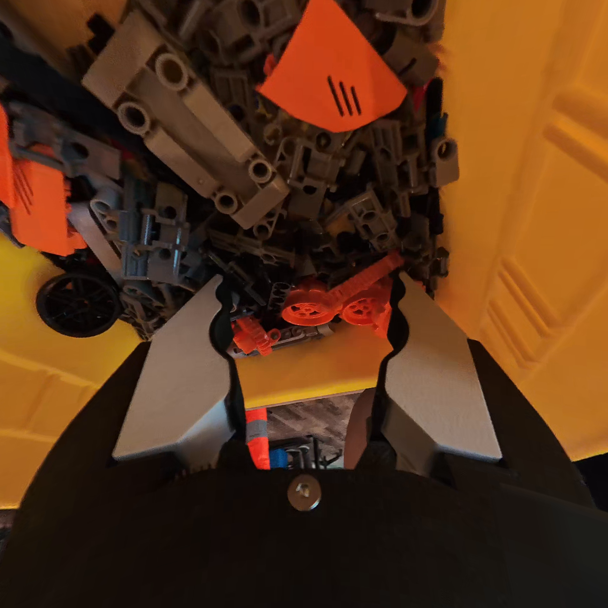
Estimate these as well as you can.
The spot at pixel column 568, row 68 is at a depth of 1.8 inches.
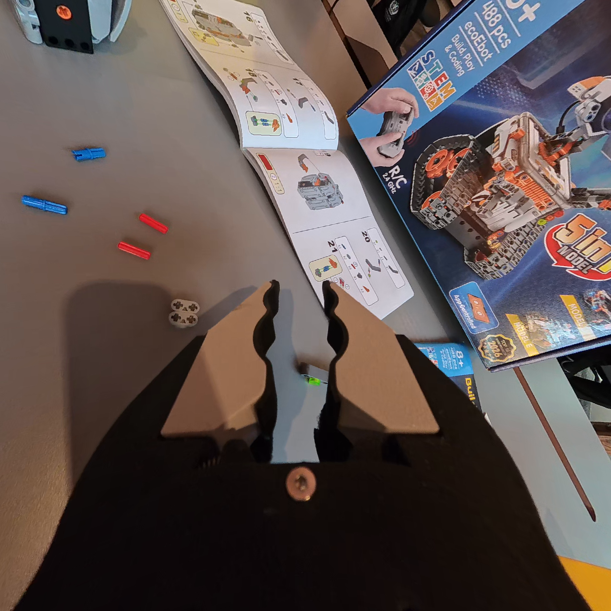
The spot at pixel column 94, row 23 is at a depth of 6.3 inches.
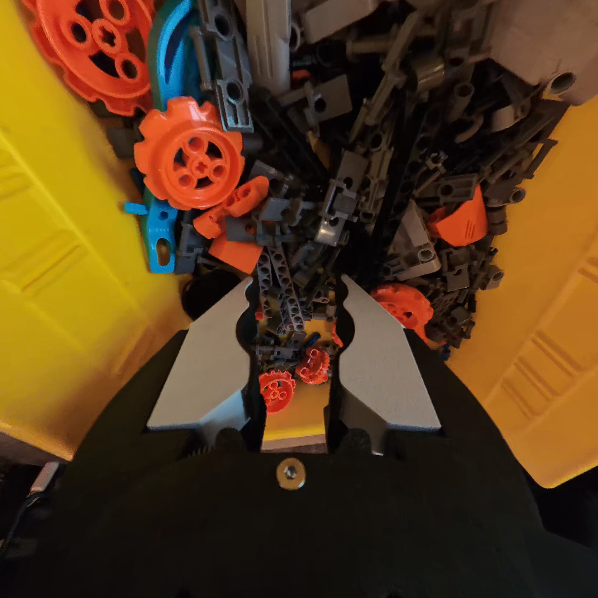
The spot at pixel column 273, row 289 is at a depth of 5.5 inches.
